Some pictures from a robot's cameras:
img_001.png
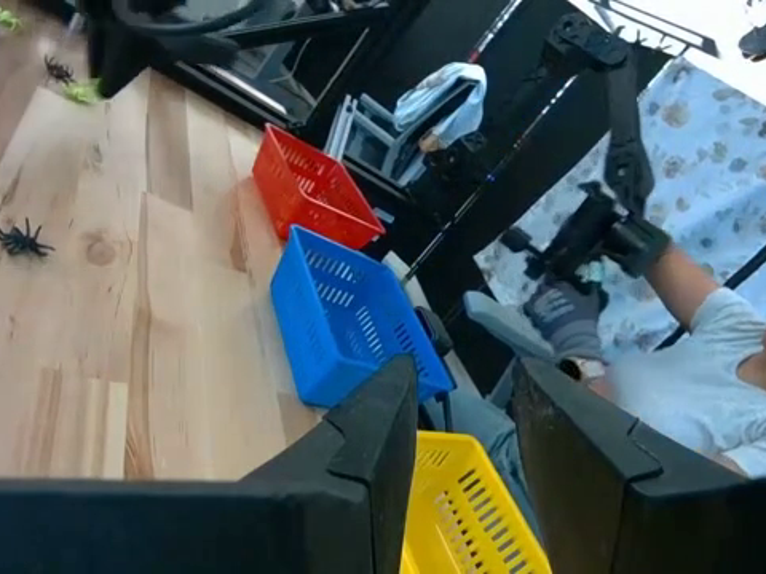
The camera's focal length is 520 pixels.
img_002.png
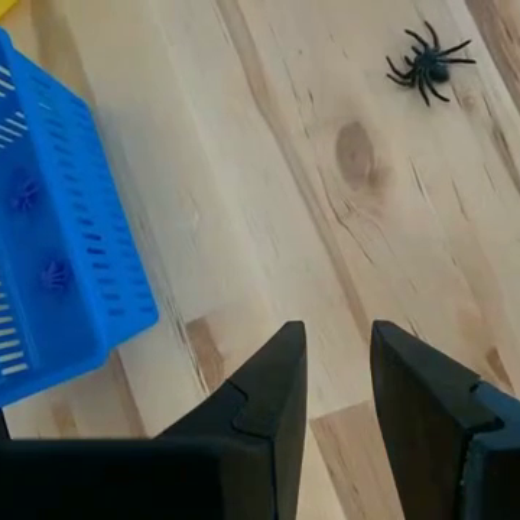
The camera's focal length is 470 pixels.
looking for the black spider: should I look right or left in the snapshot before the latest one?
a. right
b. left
b. left
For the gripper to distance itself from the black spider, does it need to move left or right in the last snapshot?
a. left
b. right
a. left
